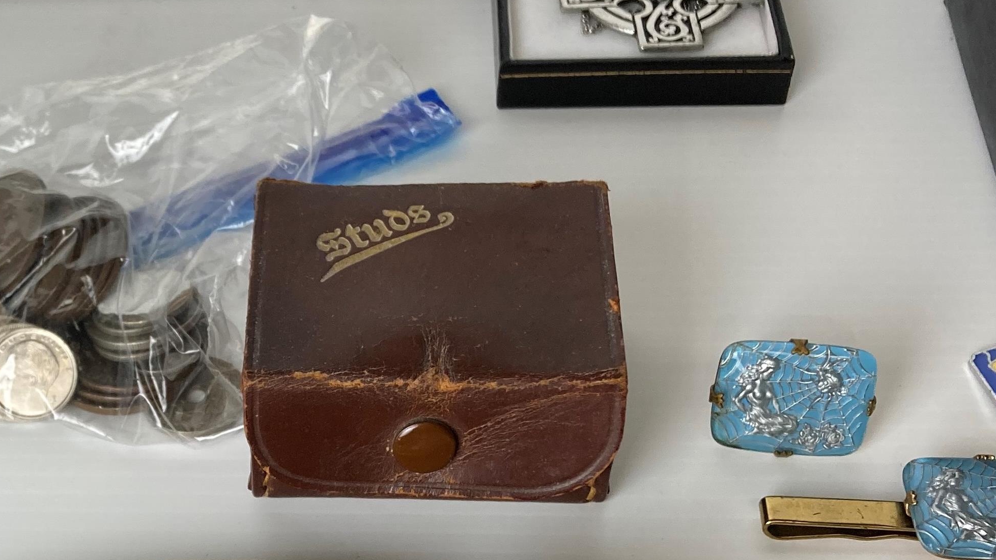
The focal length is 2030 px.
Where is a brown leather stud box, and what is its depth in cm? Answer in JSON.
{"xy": [435, 342], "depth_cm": 38.1}
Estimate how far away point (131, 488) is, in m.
0.42
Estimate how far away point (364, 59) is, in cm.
47.0
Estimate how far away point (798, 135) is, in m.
0.46
